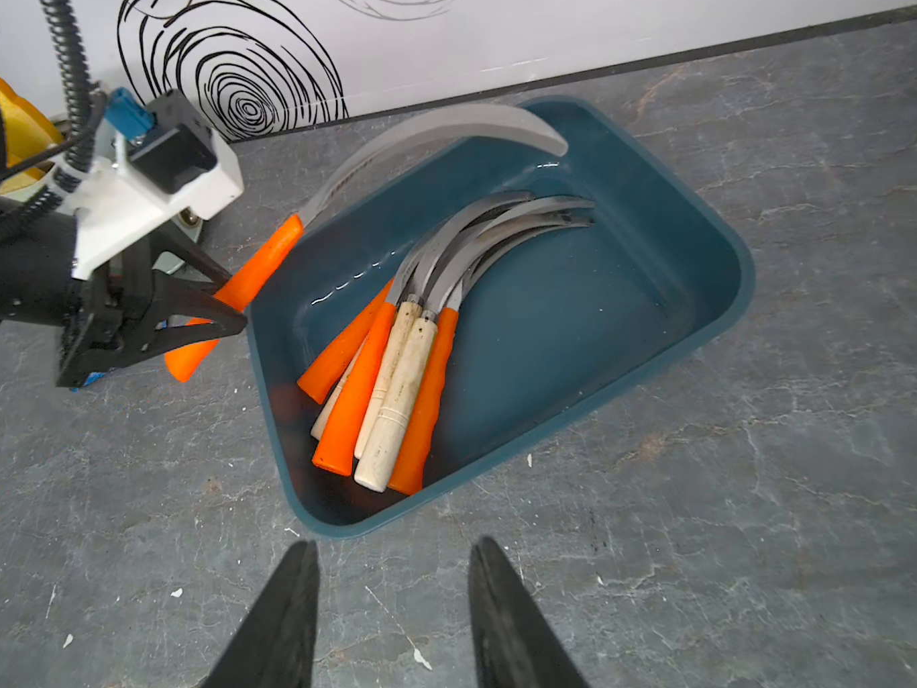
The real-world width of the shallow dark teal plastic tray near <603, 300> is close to 34.9 cm.
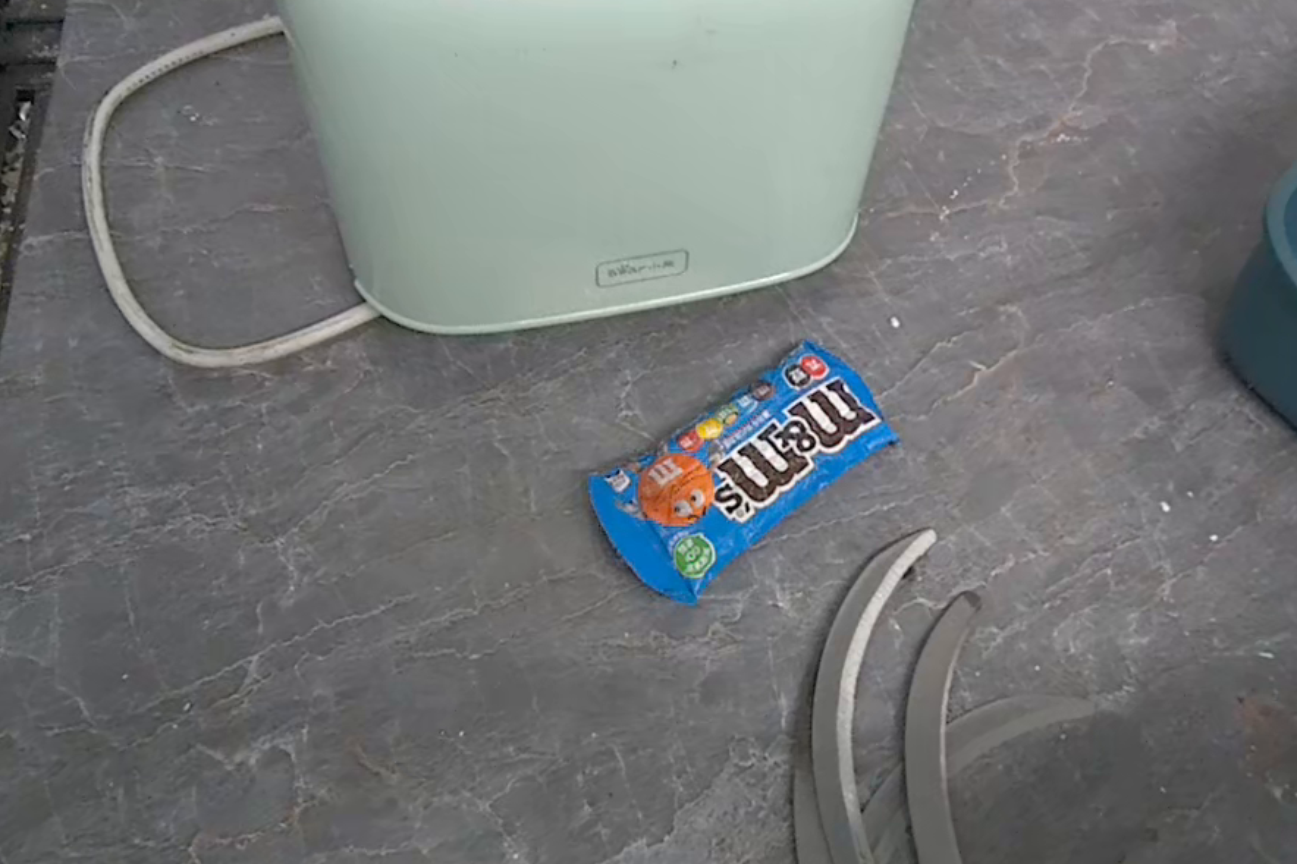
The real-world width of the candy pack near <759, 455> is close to 5.2 cm.
